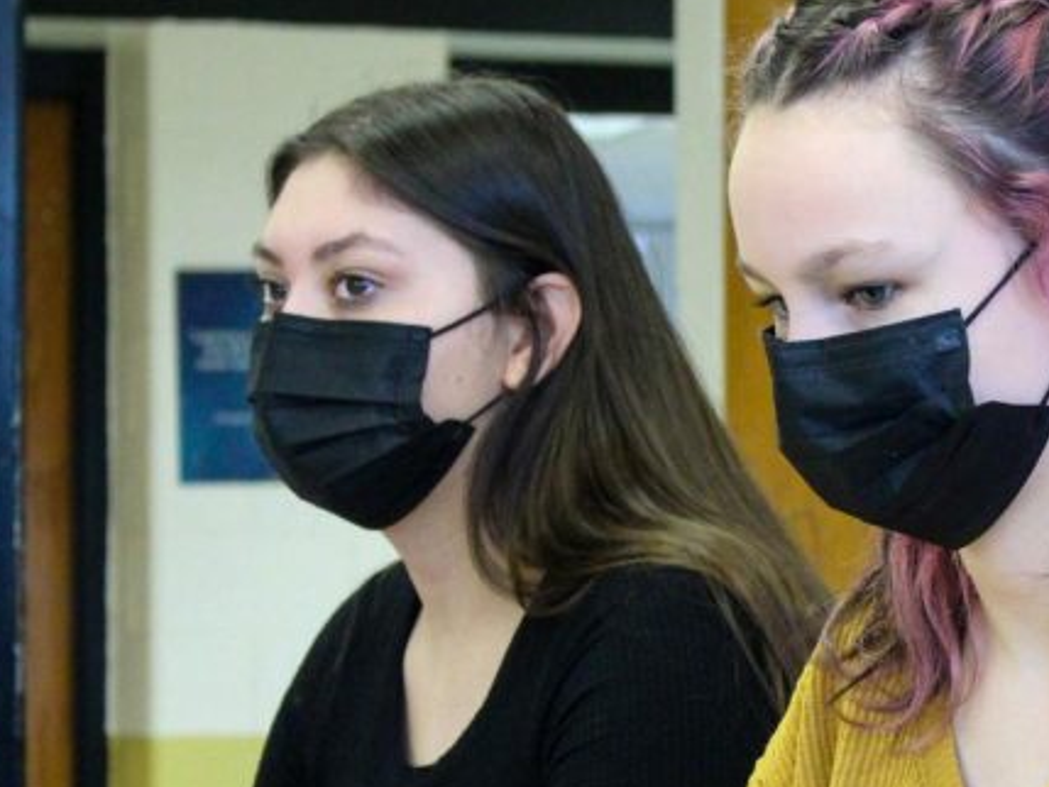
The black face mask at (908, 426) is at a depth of 2.03 m.
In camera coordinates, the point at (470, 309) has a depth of 2.57 m.
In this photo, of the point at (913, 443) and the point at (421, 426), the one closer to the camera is the point at (913, 443).
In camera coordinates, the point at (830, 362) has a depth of 2.04 m.
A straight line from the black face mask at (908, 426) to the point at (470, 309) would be 0.60 m long.
